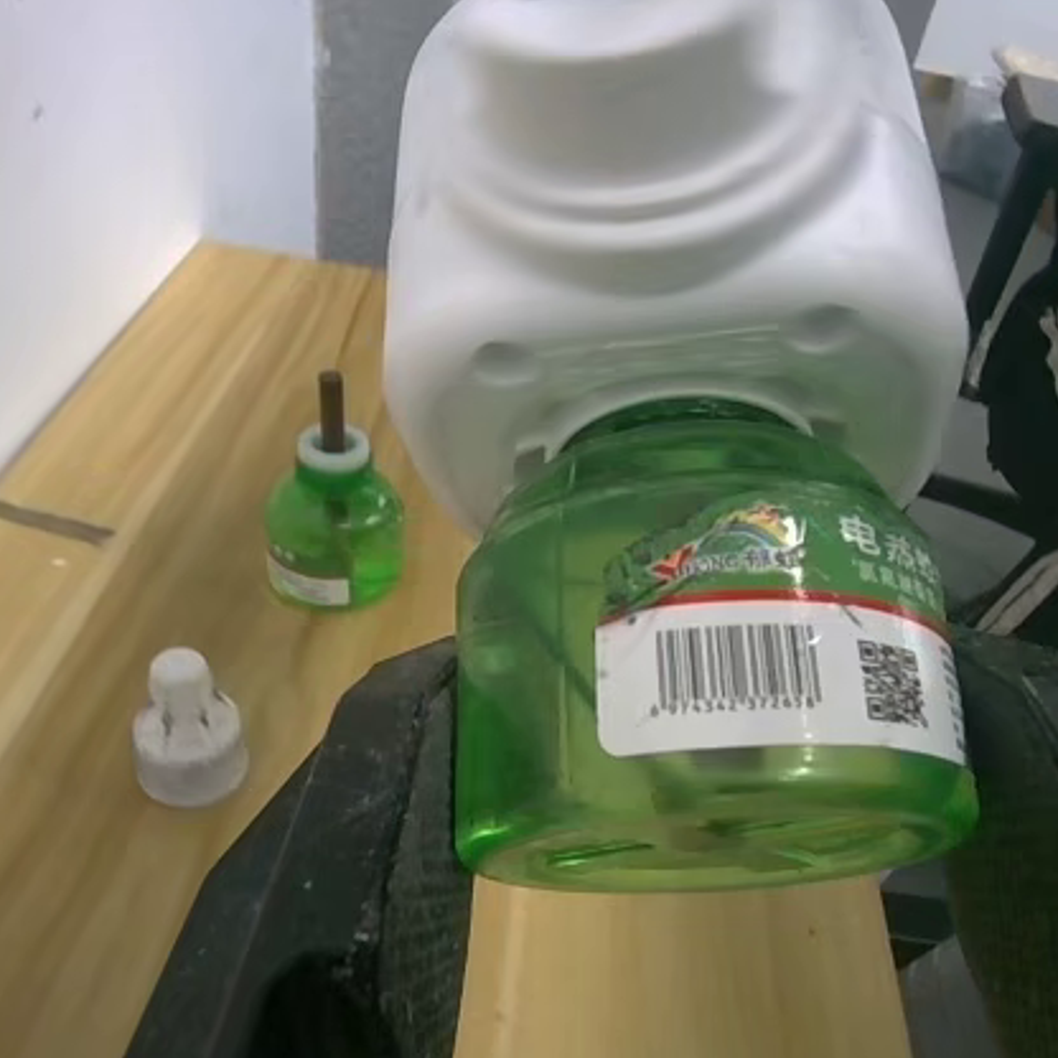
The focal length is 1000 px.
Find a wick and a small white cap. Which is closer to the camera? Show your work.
Wick: pixel (331, 408), depth ≈ 28.6 cm
Small white cap: pixel (189, 731), depth ≈ 23.3 cm
Compare the depths: 23.3 < 28.6
Closer: small white cap
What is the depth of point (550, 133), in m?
0.07
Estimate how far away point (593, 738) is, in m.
0.07
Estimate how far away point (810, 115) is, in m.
0.08
